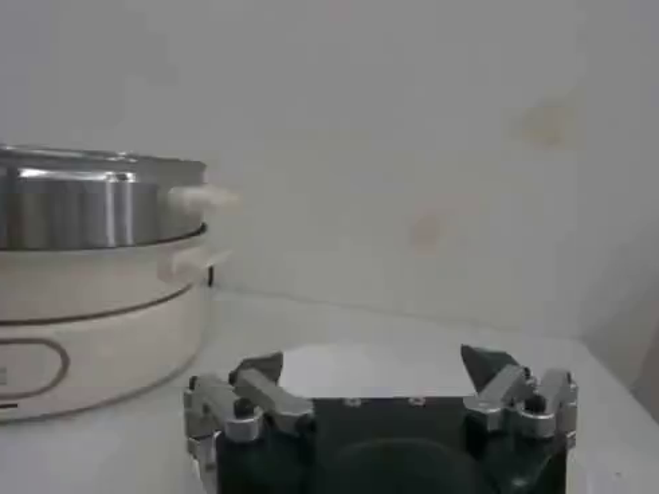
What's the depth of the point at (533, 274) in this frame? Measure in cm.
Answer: 66.5cm
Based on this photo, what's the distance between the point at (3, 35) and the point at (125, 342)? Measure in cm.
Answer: 70.3cm
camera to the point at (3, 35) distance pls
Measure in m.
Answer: 0.786m
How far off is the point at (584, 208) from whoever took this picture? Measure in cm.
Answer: 62.8cm
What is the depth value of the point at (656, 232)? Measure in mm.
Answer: 608mm
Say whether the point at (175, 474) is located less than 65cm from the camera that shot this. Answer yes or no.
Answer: yes
